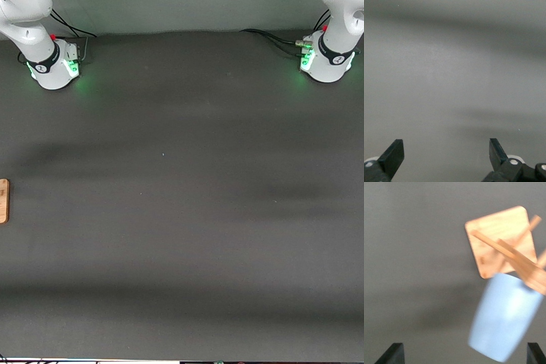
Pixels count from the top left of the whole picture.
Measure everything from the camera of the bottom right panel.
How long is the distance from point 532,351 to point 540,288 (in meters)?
0.123

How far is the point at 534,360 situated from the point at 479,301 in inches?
19.30

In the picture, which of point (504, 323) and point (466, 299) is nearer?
point (504, 323)

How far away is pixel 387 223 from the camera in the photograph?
1.860 feet

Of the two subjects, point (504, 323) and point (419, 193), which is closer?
point (504, 323)

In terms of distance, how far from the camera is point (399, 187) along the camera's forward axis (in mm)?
543

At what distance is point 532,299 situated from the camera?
0.856ft

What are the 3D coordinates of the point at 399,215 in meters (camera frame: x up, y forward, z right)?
(0.150, 0.560, -0.142)

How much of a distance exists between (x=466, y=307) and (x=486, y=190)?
327 mm

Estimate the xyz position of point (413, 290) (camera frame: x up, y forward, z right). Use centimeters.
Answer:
(-5.0, 61.1, -11.8)

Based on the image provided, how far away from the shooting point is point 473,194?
0.535 meters

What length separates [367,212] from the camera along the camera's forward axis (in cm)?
56.3

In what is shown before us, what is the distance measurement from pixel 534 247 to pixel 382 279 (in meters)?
0.433

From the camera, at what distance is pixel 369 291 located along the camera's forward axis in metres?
0.619

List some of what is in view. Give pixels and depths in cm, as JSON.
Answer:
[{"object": "cup", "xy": [505, 316], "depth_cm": 26.4}, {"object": "rack", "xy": [503, 240], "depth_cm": 55.0}]

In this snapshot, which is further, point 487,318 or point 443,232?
point 443,232

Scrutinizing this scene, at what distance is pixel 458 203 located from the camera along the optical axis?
0.543 metres

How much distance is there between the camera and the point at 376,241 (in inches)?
22.88
